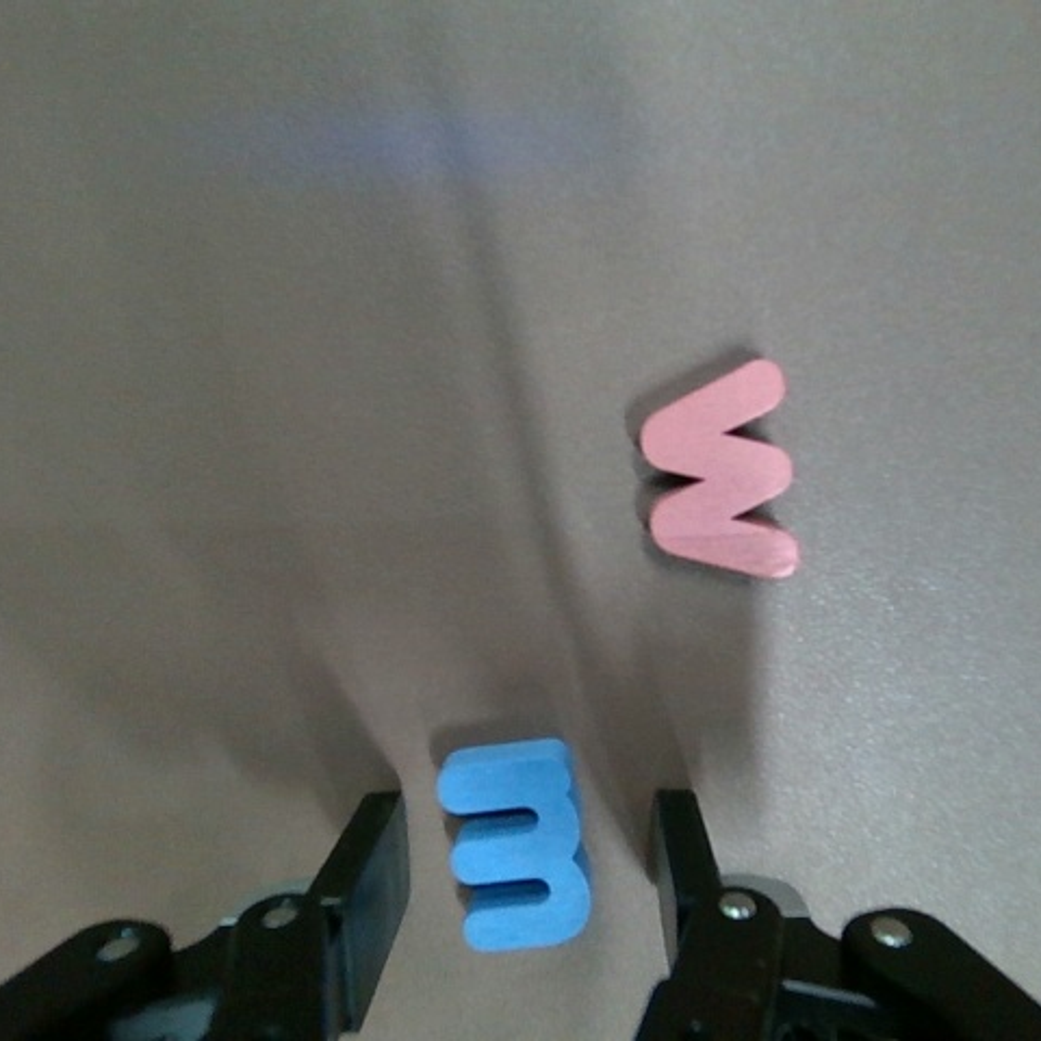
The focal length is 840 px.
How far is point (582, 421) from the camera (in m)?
0.147
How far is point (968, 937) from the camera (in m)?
0.160
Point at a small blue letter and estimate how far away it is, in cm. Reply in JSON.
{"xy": [512, 853], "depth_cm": 15.2}
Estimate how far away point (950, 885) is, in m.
0.159
